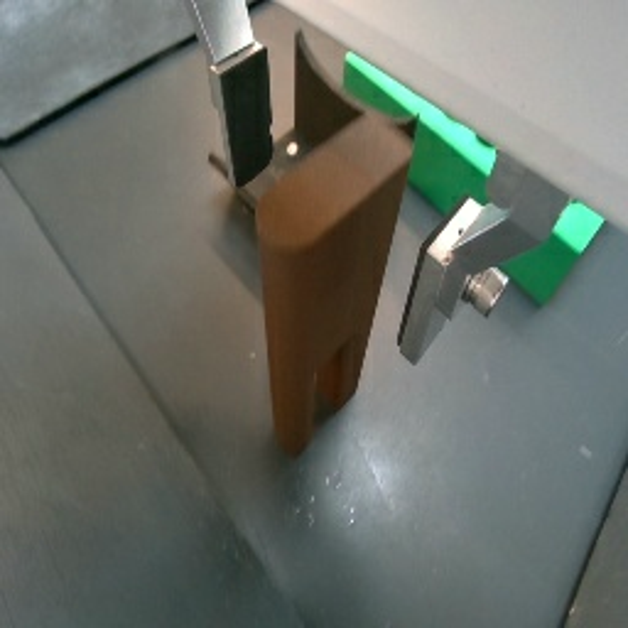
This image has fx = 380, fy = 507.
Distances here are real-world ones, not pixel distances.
**Question:** Based on this photo, what's the distance between pixel <352, 84> and pixel <420, 141>?
**Answer:** approx. 3.2 in

**Question:** Which is nearer in depth, pixel <190, 555> or pixel <513, 374>?
**Answer:** pixel <190, 555>

**Question:** How far back from the lens is pixel <352, 84>?
**Answer:** approx. 13.9 in

**Question:** Taking depth into account, what's the distance between pixel <256, 499> and pixel <415, 79>?
**Answer:** approx. 7.9 in

**Question:** How far back from the lens is pixel <415, 79>?
**Answer:** approx. 3.1 in

**Question:** What's the distance to pixel <99, 398> from the camera position?
**Answer:** approx. 8.6 in

**Question:** What distance is there between pixel <190, 555> and pixel <99, 398>?
**Answer:** approx. 3.4 in

**Question:** For this image, determine the depth of pixel <256, 499>.
**Answer:** approx. 9.1 in

